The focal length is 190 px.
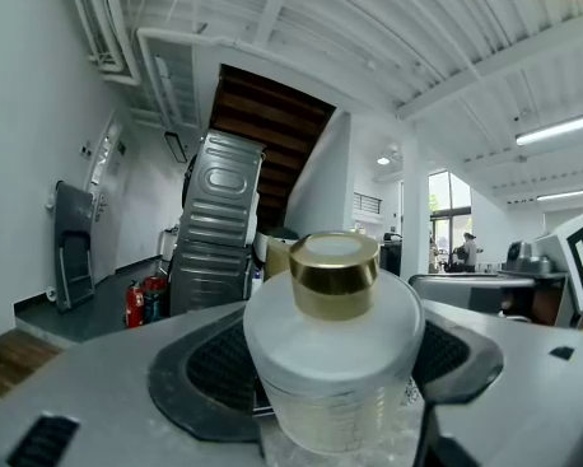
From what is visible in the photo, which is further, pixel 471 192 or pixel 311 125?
pixel 471 192

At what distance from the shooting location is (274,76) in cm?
139.8

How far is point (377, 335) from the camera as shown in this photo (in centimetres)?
6.3

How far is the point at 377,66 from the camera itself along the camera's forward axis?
124.3 centimetres

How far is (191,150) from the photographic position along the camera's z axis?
3.691 metres

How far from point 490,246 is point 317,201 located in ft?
19.457

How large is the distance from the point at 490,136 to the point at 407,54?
1.820 meters

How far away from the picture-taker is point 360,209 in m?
6.071

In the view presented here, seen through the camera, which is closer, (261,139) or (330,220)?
(330,220)

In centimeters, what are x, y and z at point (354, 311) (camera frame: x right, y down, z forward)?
(2.2, 2.9, 6.5)

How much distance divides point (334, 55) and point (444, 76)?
1.079m

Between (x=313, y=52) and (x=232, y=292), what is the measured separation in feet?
6.896

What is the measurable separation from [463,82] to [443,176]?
6.260m

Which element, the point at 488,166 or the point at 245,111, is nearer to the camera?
the point at 245,111

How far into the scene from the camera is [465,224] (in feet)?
15.961

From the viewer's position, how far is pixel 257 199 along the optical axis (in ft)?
5.339

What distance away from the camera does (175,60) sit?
1.450 meters

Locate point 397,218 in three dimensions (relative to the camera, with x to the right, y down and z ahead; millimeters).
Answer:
(3963, -522, 6467)

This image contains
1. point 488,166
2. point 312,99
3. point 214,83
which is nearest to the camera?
point 214,83

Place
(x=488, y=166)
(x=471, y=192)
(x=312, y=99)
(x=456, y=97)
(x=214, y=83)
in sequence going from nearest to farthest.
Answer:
1. (x=456, y=97)
2. (x=214, y=83)
3. (x=312, y=99)
4. (x=488, y=166)
5. (x=471, y=192)

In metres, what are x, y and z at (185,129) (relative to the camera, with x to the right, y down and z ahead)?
(-1.862, -1.698, 2.855)

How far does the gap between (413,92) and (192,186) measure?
2.230 m

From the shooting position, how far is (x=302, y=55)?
124.8 centimetres
